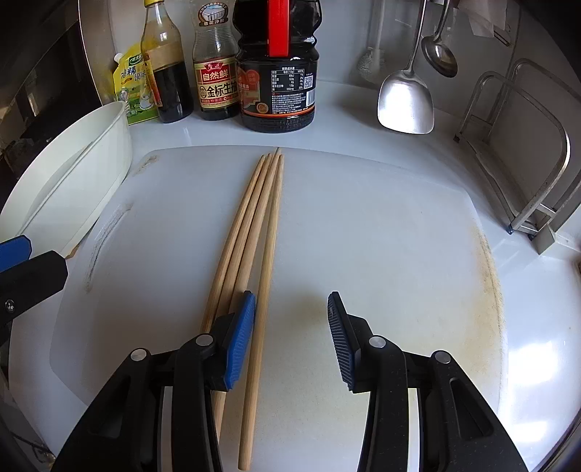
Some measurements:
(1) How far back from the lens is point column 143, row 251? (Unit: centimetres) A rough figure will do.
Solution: 15
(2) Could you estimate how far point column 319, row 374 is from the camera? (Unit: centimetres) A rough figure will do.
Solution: 11
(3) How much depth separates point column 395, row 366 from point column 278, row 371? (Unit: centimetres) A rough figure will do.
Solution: 5
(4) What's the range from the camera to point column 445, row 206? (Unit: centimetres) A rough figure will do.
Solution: 18
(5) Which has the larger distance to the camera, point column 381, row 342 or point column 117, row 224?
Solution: point column 117, row 224
